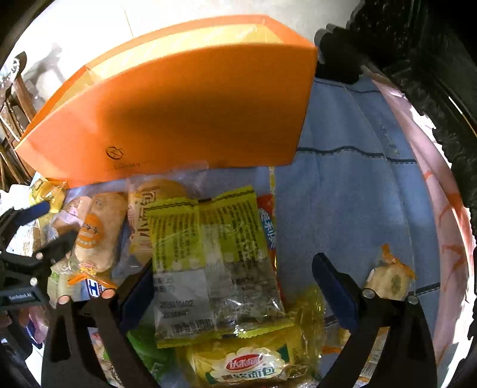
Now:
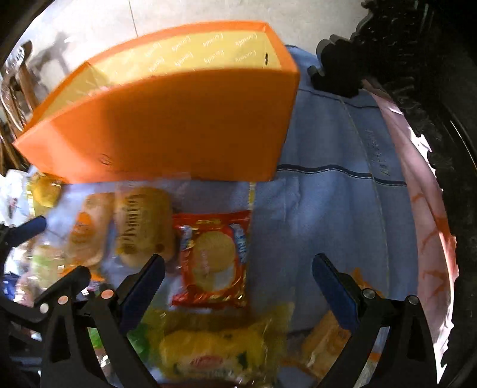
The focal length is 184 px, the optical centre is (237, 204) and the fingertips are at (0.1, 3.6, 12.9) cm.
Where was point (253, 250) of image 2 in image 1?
[281, 234]
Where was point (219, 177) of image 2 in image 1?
[237, 163]
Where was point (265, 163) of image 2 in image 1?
[284, 146]
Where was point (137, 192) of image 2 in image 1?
[151, 184]
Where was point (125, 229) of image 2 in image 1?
[140, 225]
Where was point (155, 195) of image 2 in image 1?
[171, 185]
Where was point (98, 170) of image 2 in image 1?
[106, 167]
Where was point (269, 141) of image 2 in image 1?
[287, 120]
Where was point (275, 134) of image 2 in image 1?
[293, 112]
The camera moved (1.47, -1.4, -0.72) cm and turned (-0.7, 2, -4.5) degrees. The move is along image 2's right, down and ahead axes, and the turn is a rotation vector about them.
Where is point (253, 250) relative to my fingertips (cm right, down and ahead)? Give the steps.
Match in image 1: (281, 234)
Lens distortion: small
Corrected for the turn = (281, 234) rotated by (0.7, -2, 4.5) degrees = (272, 235)
Parallax in x = 272 − 253 = 19 px
Pixels from centre = 272 − 237 = 35 px
Depth = (focal length × move right − pixels from centre × move ahead) / parallax = (184 × 1.47 − 35 × (-0.72)) / 19 = (270.48 − (-25.2)) / 19 = 295.68 / 19 = 15.6 cm
Right of the camera = (x − centre x) × depth / focal length = (253 − 237) × 15.6 / 184 = 1.4 cm
Down from the camera = (y − centre y) × depth / focal length = (250 − 204) × 15.6 / 184 = 3.9 cm
From the fingertips = (right, down, depth) − fingertips = (1.4, 3.9, 15.6) − (0.1, 3.6, 12.9) = (1.3, 0.3, 2.7) cm
Between the fingers? no
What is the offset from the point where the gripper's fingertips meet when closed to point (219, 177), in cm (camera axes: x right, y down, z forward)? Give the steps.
Match in image 1: (237, 163)
Lens distortion: small
Corrected for the turn = (237, 163) rotated by (0.7, -2, 4.5) degrees = (234, 160)
Parallax in y = 160 − 177 = -17 px
Pixels from centre = 160 − 204 = -44 px
Depth = (focal length × move down − pixels from centre × move ahead) / parallax = (184 × (-1.4) − (-44) × (-0.72)) / (-17) = (-257.6 − 31.68) / (-17) = -289.28 / (-17) = 17.0 cm
Right of the camera = (x − centre x) × depth / focal length = (219 − 237) × 17.0 / 184 = -1.7 cm
Down from the camera = (y − centre y) × depth / focal length = (177 − 204) × 17.0 / 184 = -2.5 cm
From the fingertips = (right, down, depth) − fingertips = (-1.7, -2.5, 17.0) − (0.1, 3.6, 12.9) = (-1.8, -6.1, 4.1) cm
Between the fingers? no
